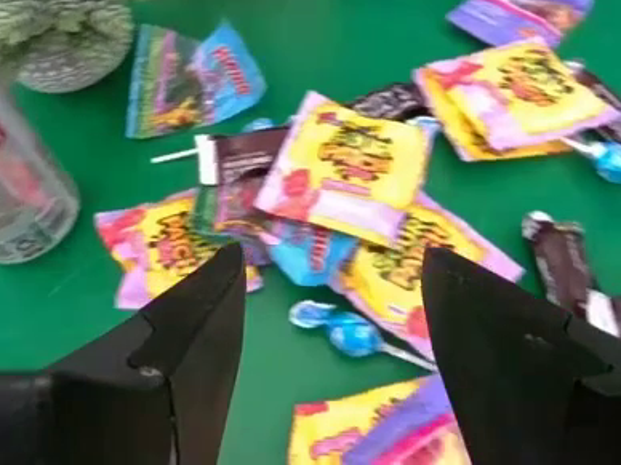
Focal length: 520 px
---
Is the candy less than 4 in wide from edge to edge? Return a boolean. true
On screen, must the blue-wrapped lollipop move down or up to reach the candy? up
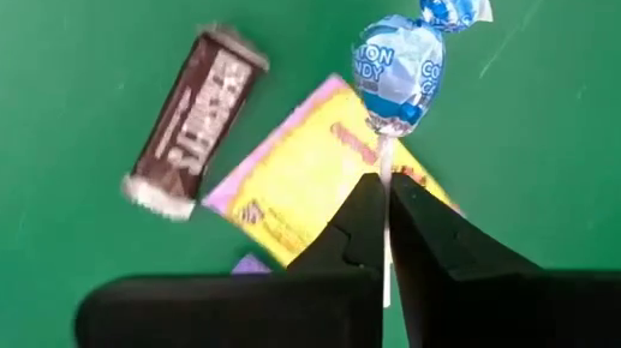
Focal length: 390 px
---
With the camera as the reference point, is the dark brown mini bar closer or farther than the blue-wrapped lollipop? farther
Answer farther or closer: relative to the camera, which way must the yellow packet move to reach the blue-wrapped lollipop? closer
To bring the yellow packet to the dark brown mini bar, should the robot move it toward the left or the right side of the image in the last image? left
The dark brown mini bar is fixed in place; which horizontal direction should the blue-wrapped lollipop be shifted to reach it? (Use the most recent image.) left
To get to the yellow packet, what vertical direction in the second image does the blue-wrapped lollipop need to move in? down
